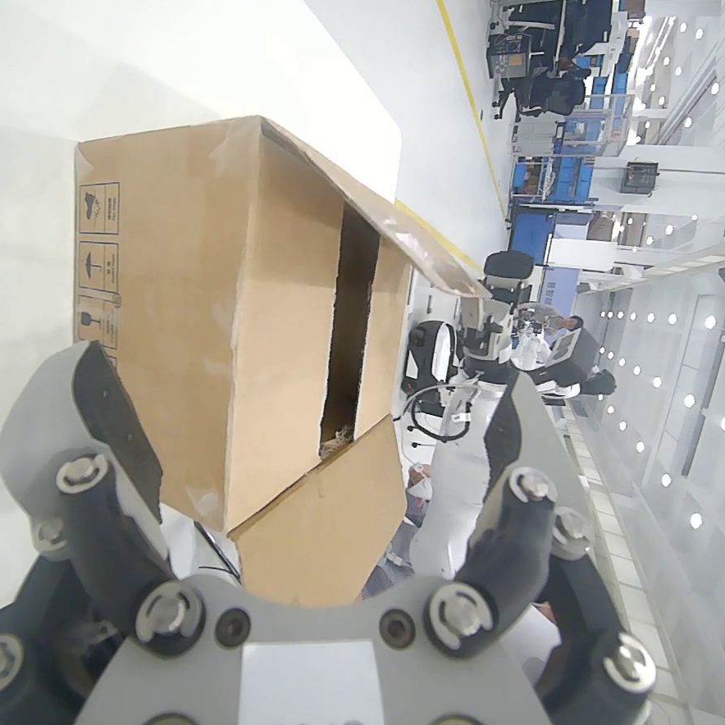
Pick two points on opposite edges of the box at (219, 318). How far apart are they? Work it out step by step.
True size ≈ 37.9 cm
Endpoints: (77, 220), (394, 440)
Apparent size = √((394 - 77)² + (440 - 220)²) = 386 px
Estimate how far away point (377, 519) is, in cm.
40.1
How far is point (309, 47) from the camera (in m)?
0.473
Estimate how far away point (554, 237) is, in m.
6.962
